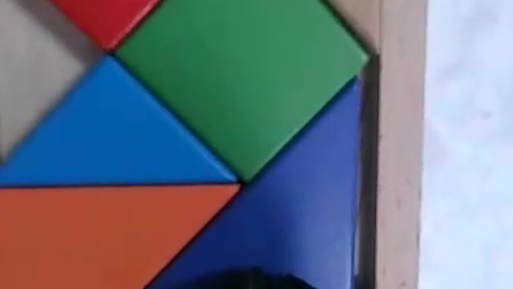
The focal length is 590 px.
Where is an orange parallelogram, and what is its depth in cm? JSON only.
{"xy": [54, 245], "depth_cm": 11.5}
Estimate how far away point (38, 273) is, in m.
0.117
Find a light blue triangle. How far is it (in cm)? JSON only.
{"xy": [105, 135], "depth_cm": 11.1}
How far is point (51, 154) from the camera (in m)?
0.110
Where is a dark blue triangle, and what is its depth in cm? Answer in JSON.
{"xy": [303, 217], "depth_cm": 12.2}
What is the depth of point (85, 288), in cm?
11.9
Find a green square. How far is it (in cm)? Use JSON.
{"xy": [244, 54], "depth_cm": 11.0}
